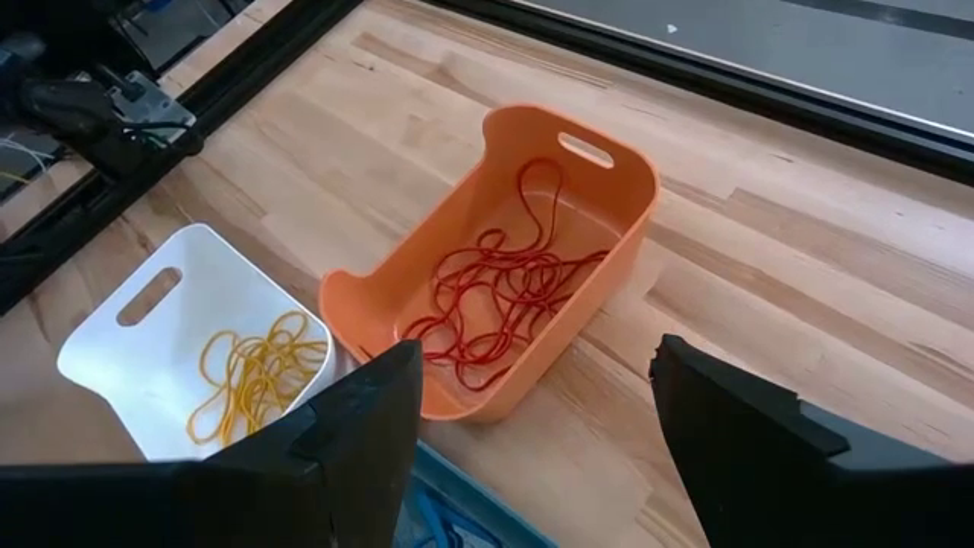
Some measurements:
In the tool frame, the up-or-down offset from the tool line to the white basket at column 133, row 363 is 5.8 in down.
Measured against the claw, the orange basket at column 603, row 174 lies right.
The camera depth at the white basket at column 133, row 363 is 15.3 in.
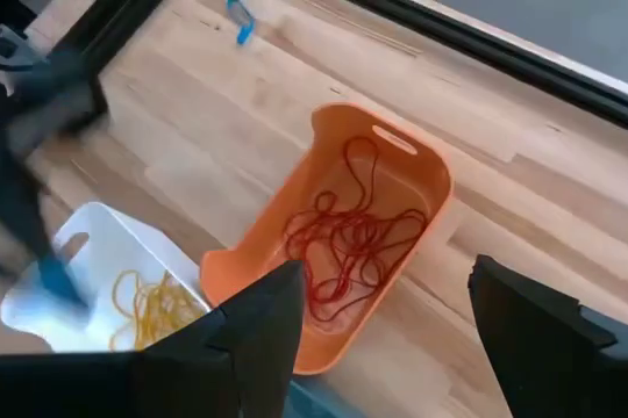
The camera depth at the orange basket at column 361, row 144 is 14.9 in.
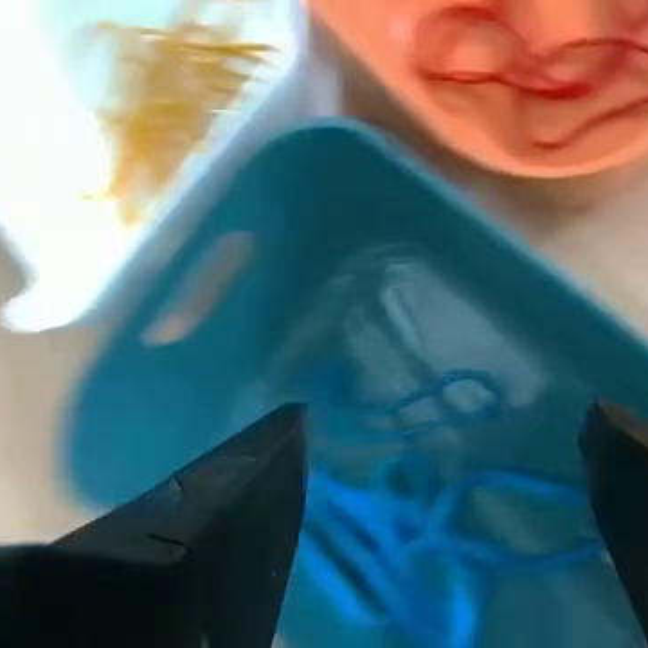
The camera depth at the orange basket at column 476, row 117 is 9.1 in.
